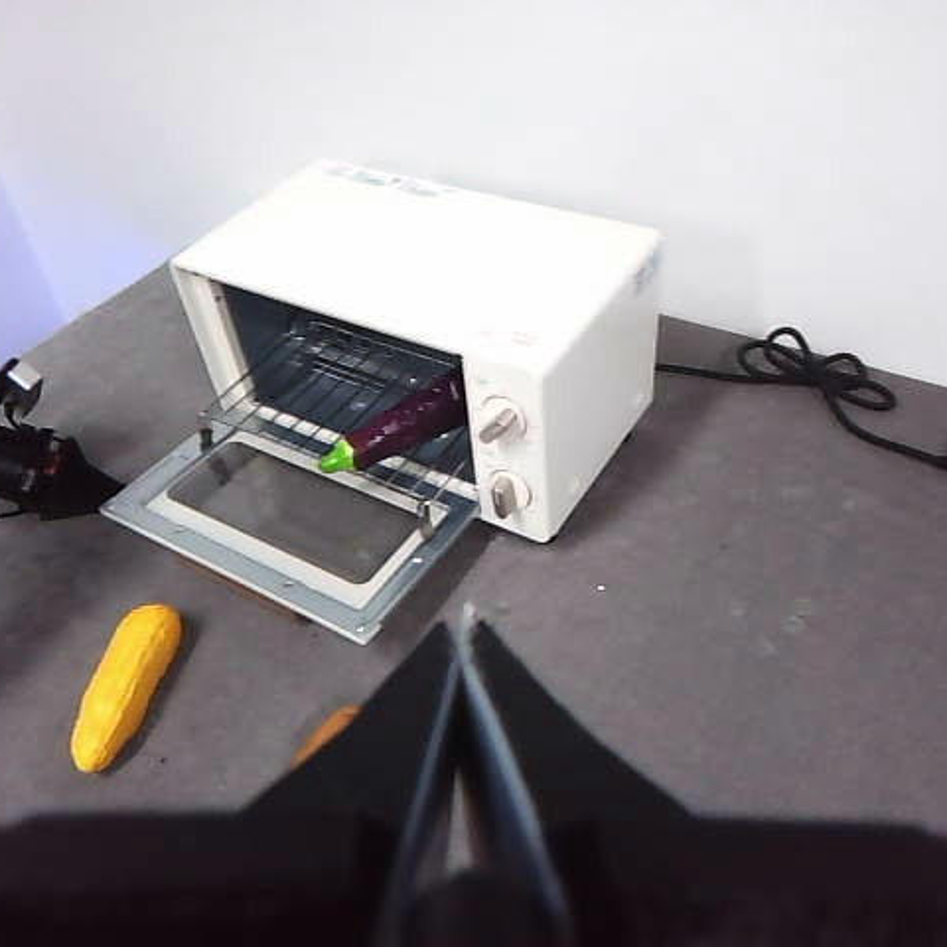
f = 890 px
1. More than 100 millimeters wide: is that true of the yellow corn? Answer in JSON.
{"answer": false}
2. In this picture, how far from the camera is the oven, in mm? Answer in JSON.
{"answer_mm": 708}
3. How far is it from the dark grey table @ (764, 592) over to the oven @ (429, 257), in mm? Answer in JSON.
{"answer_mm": 374}
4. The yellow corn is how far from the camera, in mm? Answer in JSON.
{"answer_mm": 646}
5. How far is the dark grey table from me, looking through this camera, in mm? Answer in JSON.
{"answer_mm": 697}
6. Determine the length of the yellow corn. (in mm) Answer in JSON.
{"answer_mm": 132}
